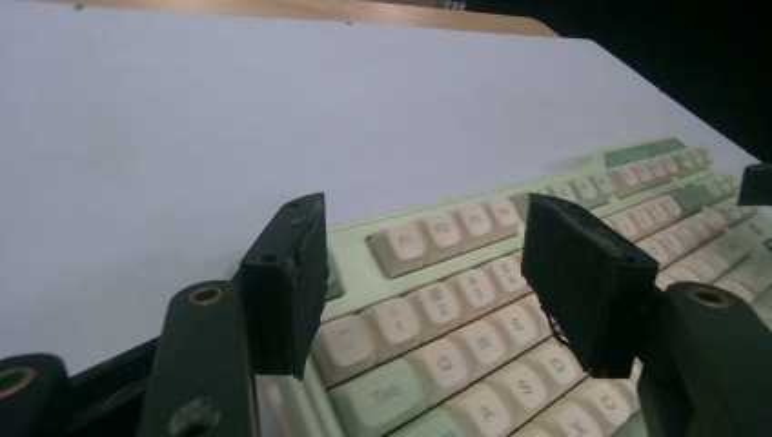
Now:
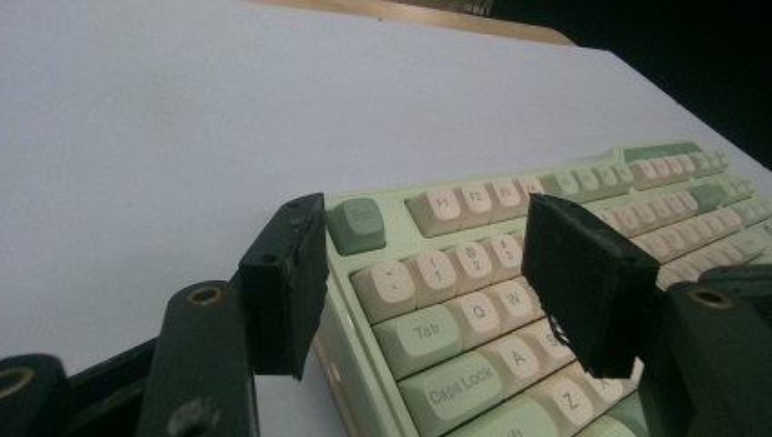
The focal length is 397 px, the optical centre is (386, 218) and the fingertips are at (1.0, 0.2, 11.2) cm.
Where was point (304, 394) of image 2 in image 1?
out of view
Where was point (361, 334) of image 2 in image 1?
[314, 401]
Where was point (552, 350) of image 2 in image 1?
[524, 398]
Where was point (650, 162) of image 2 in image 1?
[631, 167]
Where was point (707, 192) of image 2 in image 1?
[690, 194]
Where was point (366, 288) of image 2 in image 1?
[320, 351]
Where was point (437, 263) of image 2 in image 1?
[399, 312]
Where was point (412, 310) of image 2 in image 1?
[372, 367]
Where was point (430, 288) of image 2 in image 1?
[391, 342]
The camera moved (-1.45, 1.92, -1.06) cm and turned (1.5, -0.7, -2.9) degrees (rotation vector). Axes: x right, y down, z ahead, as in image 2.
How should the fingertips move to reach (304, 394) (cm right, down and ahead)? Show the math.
Same point in image 1: out of view, so can't triangulate
Depth by eye ~ 13.4 cm
Right of the camera = (x - centre x) * depth / focal length = (304 - 386) * 13.4 / 397 = -2.8 cm
Down from the camera = (y - centre y) * depth / focal length = (394 - 218) * 13.4 / 397 = 5.9 cm
From the fingertips = (right, down, depth) - fingertips = (-2.8, 5.9, 13.4) - (1.0, 0.2, 11.2) = (-3.8, 5.7, 2.2) cm
Between the fingers? no
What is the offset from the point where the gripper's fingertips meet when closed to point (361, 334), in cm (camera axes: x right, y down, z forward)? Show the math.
Same point in image 1: (314, 401)
Lens distortion: small
Without the rotation = (314, 401) rotated by (-1.5, 0.7, 2.9) degrees = (309, 409)
Shift in y = 409 - 334 = 75 px
Pixels from centre = 409 - 218 = 191 px
Depth = (focal length * move down - pixels from centre * move ahead) / shift = (397 * 1.92 - 191 * (-1.06)) / 75 = (762.24 - (-202.46)) / 75 = 964.7 / 75 = 12.9 cm
Right of the camera = (x - centre x) * depth / focal length = (361 - 386) * 12.9 / 397 = -0.8 cm
Down from the camera = (y - centre y) * depth / focal length = (334 - 218) * 12.9 / 397 = 3.8 cm
From the fingertips = (right, down, depth) - fingertips = (-0.8, 3.8, 12.9) - (1.0, 0.2, 11.2) = (-1.8, 3.6, 1.7) cm
Between the fingers? no
